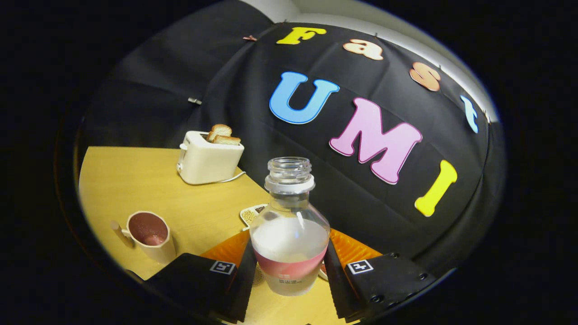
Input: Which is farther out, the surface at (271, 253) or the surface at (266, 144)?
Output: surface at (266, 144)
Input: How far is it from the surface at (338, 112) over to the surface at (282, 176), in inches? Digits only.
Output: 23.8
Input: Which is the more faraway one, the surface at (202, 263) or the surface at (338, 112)?
Output: surface at (338, 112)
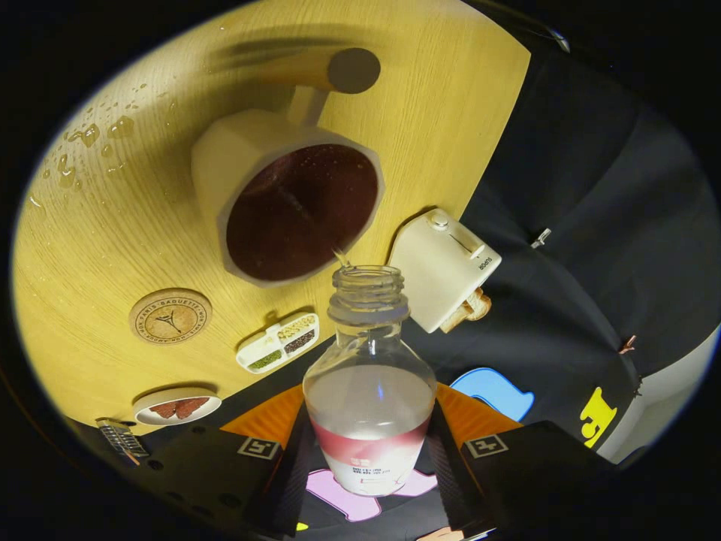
Input: Which is farther out, the surface at (422, 281) or the surface at (537, 424)?
Output: surface at (422, 281)
Input: How far is it from the surface at (422, 281) over to the surface at (537, 424), in inches? Digits only.
Output: 14.0
Input: Which is the more faraway one, the surface at (568, 324) or the surface at (184, 402)?
Output: surface at (568, 324)
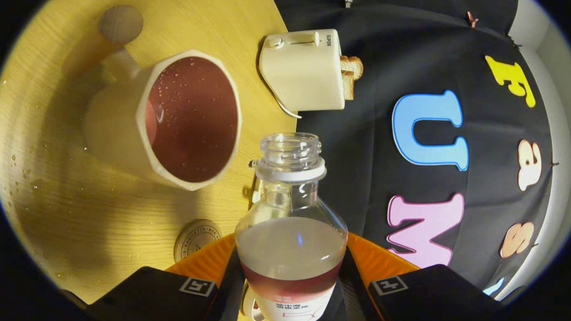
Input: Which is farther out, the surface at (190, 226) or the surface at (347, 225)?
Output: surface at (347, 225)
Input: How far is it from the surface at (190, 226) over to the surface at (314, 202), in inches? Digits only.
Output: 7.3
Input: Which is the more faraway one, the surface at (245, 259) or the surface at (411, 76)?
Output: surface at (411, 76)
